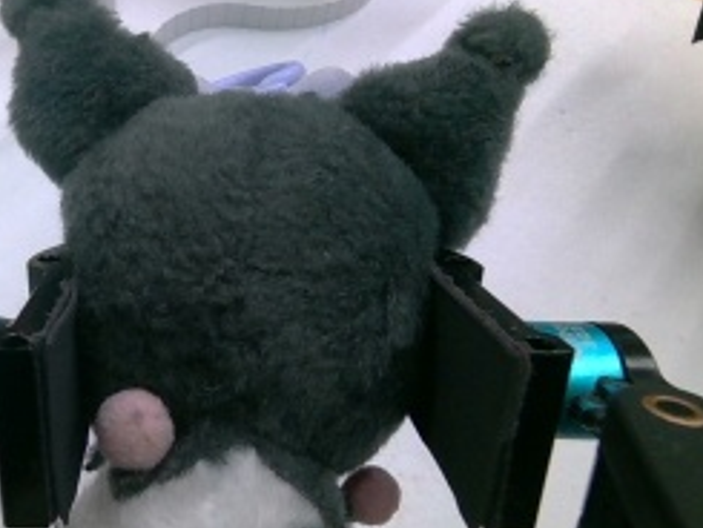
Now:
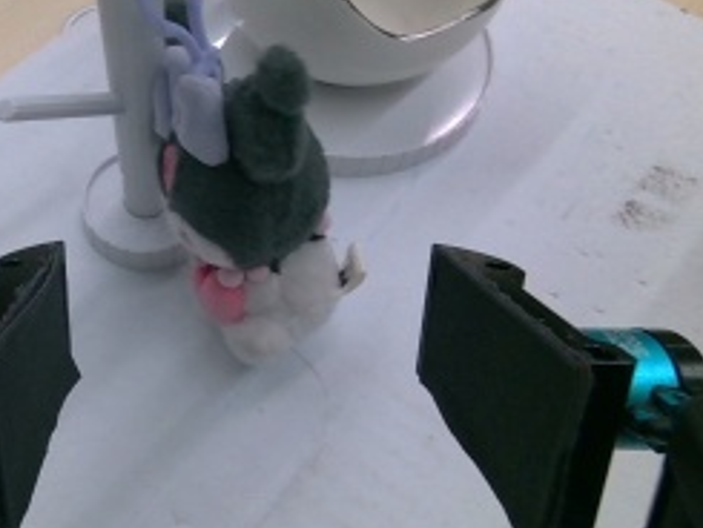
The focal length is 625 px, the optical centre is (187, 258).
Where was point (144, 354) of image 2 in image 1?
hidden
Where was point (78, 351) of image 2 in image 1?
hidden
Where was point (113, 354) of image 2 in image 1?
hidden
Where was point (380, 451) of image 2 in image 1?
hidden
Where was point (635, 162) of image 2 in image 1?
hidden
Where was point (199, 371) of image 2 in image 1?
hidden
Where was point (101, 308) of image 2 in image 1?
hidden
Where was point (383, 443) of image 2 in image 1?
hidden
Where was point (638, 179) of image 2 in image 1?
hidden
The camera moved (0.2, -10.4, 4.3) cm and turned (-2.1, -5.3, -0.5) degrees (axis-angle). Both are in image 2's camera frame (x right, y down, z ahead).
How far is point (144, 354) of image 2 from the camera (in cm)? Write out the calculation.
Match in image 1: hidden, so can't triangulate
Depth ≈ 25.8 cm
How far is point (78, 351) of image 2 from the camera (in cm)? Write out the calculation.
Match in image 1: hidden, so can't triangulate
Depth ≈ 25.8 cm
